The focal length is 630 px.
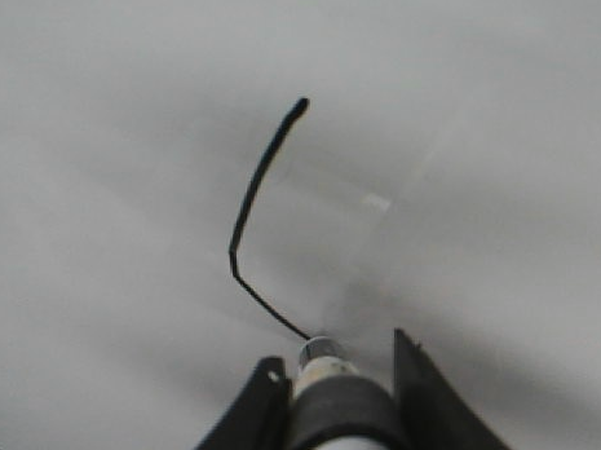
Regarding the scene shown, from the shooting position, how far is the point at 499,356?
20.7cm

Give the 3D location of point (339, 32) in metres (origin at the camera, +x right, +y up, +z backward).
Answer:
(0.011, 0.056, -0.187)

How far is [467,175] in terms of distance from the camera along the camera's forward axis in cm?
18.7

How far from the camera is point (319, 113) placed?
0.194 meters

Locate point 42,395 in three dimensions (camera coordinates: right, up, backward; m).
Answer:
(-0.121, -0.080, -0.307)

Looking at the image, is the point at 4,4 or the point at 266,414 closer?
the point at 266,414

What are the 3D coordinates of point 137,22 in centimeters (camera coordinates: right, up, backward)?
(-5.0, 6.3, -20.2)

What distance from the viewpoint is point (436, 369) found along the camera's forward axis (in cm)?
10.6

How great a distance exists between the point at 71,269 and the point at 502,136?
6.65 inches

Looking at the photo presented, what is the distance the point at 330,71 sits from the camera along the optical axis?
18.9 cm

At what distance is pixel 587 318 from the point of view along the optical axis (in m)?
0.192

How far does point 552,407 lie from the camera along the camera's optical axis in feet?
0.685

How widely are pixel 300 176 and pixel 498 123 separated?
0.063 m

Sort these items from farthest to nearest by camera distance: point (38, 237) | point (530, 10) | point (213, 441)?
point (38, 237)
point (530, 10)
point (213, 441)

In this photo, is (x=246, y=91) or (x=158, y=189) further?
(x=158, y=189)

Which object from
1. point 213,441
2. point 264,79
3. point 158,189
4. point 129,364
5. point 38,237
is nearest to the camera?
point 213,441

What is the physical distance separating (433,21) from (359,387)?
0.116 m

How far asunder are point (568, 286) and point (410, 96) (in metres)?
0.075

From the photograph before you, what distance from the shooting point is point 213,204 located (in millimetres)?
217

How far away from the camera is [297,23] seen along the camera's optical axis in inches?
7.48

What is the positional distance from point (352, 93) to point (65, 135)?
100 millimetres

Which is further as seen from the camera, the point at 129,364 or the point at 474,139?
the point at 129,364

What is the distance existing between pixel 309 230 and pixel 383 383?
63 mm
